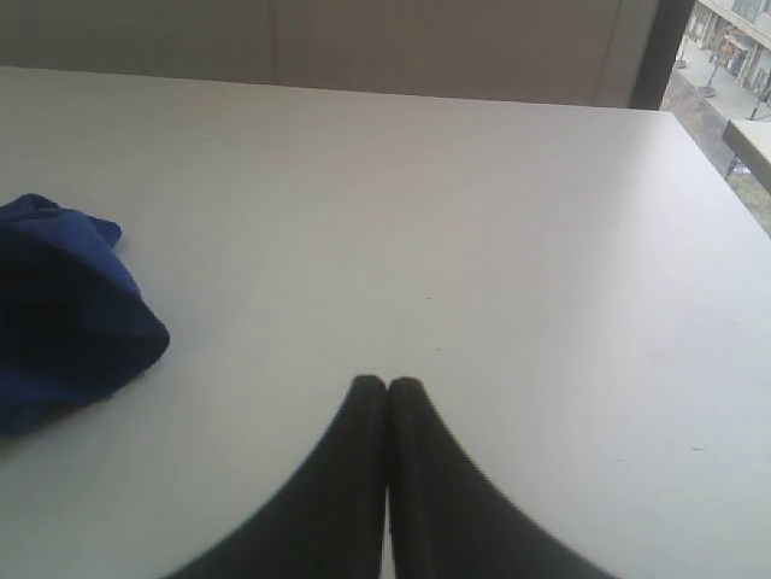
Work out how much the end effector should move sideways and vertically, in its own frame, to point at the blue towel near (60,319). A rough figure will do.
17 cm to the left, 7 cm down
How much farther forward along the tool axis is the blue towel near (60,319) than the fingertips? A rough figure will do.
About 19 cm
